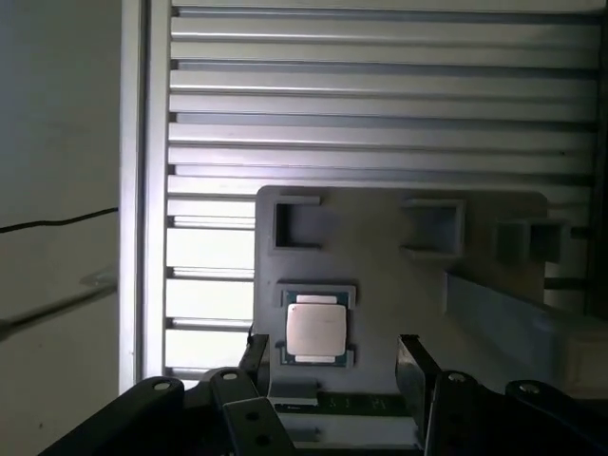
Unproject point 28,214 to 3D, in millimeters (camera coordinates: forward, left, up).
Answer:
(1140, 850, 56)

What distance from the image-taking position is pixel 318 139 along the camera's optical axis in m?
0.284

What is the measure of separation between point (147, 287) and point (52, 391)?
3.895ft

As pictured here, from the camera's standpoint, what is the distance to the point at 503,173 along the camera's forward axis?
0.282 m

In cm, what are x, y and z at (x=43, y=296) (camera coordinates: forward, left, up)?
(114.4, 80.6, -19.8)

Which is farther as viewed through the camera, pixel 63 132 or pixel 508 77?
pixel 63 132

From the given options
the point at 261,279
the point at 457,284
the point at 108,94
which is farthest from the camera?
the point at 108,94

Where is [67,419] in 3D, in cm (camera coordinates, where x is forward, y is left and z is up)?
(116.9, 74.7, -58.8)

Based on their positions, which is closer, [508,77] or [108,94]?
[508,77]

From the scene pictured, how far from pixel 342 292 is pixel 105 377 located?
1.167 metres

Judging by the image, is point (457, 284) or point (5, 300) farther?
point (5, 300)

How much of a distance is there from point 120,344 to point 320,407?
0.530 ft

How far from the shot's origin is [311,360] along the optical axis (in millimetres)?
272

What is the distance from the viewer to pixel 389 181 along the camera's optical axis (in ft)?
0.931

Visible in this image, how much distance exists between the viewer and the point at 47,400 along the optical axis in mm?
1164

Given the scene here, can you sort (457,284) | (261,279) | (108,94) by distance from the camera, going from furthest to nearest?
(108,94)
(261,279)
(457,284)

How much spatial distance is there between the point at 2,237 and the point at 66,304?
85.2 cm

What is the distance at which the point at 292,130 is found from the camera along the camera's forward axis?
0.931ft

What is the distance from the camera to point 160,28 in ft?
0.926

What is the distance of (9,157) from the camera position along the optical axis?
1.137 metres

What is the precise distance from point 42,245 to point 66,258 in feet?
0.277

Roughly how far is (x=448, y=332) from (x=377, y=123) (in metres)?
0.167

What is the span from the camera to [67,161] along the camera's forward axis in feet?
3.728
